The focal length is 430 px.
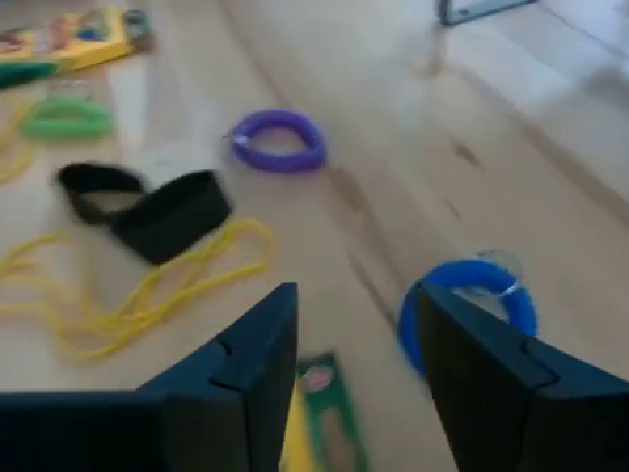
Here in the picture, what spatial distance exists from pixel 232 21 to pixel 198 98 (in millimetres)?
101

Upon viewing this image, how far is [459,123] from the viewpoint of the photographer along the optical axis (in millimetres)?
242

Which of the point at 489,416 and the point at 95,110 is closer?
the point at 489,416

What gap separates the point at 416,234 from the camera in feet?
0.65

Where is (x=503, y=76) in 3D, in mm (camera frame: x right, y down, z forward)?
(119, -100, 264)

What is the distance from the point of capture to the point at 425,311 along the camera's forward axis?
0.321 ft

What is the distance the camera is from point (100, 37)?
1.040 ft

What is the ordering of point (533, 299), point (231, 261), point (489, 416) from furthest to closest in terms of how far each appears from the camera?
point (231, 261), point (533, 299), point (489, 416)

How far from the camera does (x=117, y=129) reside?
0.27m

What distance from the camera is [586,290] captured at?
0.581 ft

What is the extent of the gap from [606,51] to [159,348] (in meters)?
0.32

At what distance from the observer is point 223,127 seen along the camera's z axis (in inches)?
10.14

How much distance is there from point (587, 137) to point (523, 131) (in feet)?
0.11

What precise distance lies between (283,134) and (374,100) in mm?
61

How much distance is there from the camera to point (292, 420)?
15.5 centimetres

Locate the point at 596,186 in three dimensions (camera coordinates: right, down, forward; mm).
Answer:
(140, -24, 206)

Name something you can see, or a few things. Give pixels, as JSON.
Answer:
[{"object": "blue band", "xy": [469, 273]}]

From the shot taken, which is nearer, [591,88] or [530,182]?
[530,182]
